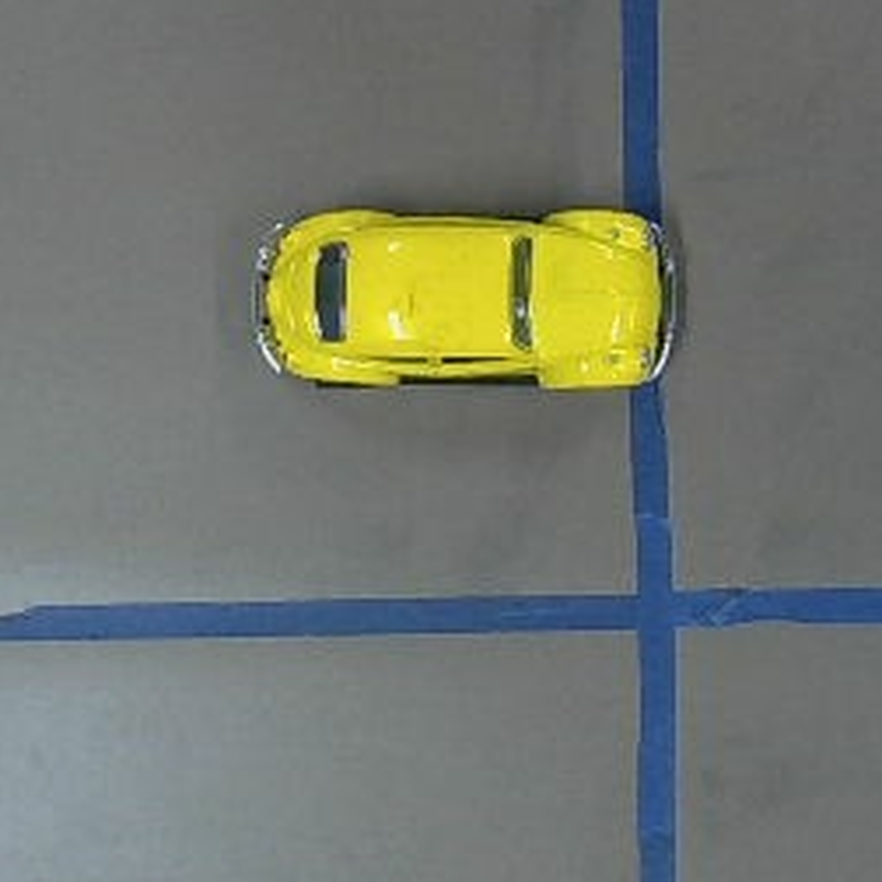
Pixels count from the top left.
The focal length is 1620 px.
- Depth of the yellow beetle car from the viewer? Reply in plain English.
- Depth: 425 millimeters.
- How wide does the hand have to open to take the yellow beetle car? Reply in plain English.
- Probably around 43 millimeters.
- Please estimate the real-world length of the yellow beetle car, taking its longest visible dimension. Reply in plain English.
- Roughly 114 millimeters.
